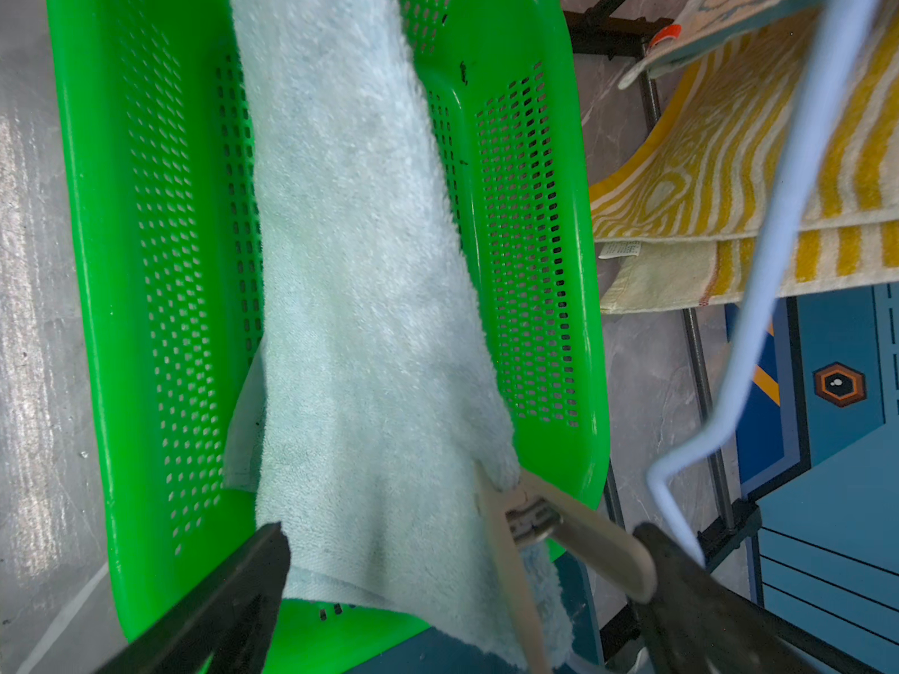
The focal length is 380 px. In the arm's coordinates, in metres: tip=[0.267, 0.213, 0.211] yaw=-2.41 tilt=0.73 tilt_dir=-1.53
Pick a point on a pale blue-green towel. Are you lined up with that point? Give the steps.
Pale blue-green towel: pixel (361, 291)
Where the gripper would land if it went straight down: (376, 470)
Gap right in the image ≈ -0.015 m
Gap up in the image ≈ 0.064 m
Image right, in the arm's axes = (cos(yaw), sin(yaw)) = (cos(-2.41), sin(-2.41)) = (-0.744, -0.668)
Image up, in the arm's axes = (-sin(yaw), cos(yaw)) = (0.668, -0.744)
Move = gap right × image right + gap up × image up = -0.015 × (-0.744, -0.668) + 0.064 × (0.668, -0.744) = (0.054, -0.038) m
Goal = tip + move = (0.267, 0.213) + (0.054, -0.038) = (0.321, 0.175) m
Length of the move = √(0.054² + (-0.038)²) = 0.066 m
Lined up (within 0.02 m)? 0.066 ≥ 0.02, so no
